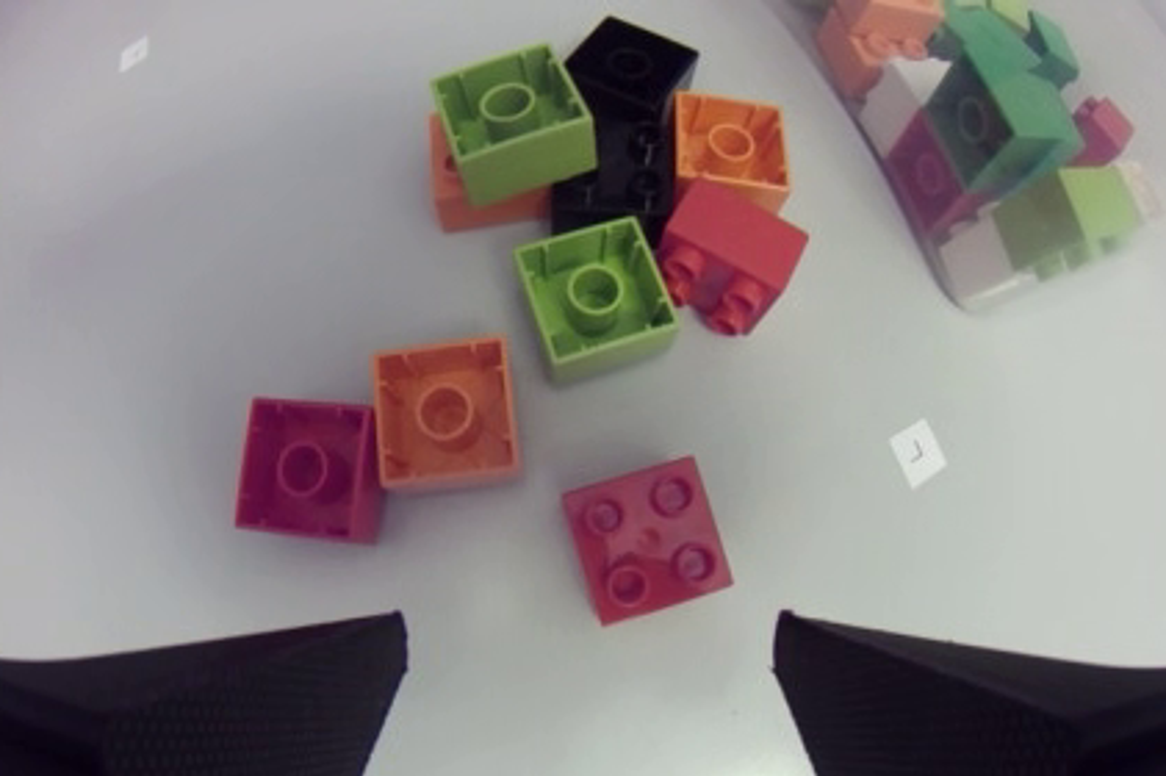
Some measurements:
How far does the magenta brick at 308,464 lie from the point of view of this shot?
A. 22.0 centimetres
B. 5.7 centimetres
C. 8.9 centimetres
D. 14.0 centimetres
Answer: D
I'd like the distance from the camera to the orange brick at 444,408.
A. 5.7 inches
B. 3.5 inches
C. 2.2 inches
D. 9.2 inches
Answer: A
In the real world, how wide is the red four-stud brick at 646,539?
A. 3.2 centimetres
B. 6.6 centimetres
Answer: A
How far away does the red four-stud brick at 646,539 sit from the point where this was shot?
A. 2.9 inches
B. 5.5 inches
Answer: B
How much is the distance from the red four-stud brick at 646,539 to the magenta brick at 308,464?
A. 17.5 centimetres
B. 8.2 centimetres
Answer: B
